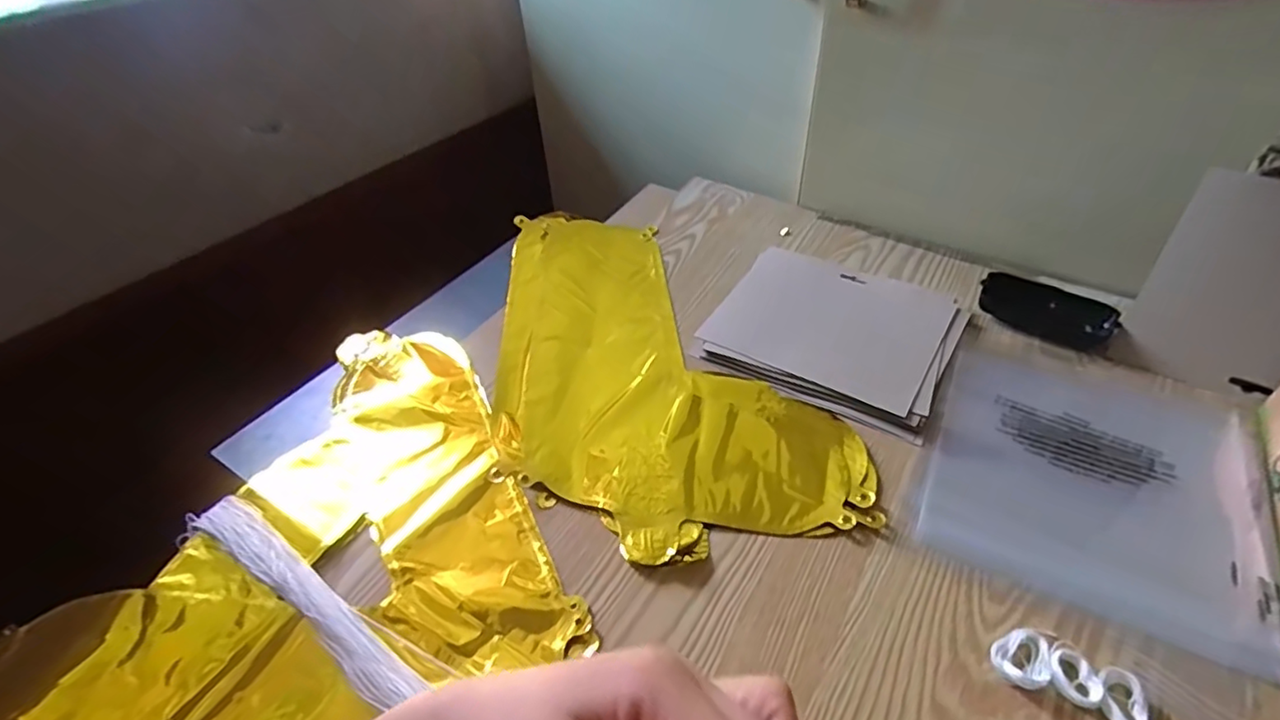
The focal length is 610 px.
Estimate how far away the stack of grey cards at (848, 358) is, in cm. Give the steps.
Edge pixels: (703, 321), (931, 407)
Real size ≈ 22.3 cm
Size in the image = √((931 - 703)² + (407 - 321)²) = 244 px
Distance = focal length × real size / size in the image = 610 × 22.3 / 244 = 55.8 cm
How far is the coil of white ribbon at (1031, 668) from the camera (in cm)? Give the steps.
Edge pixels: (989, 659), (1049, 659)
Real size ≈ 3.5 cm
Size in the image = 1049 - 989 = 60 px
Distance = focal length × real size / size in the image = 610 × 3.5 / 60 = 35.6 cm
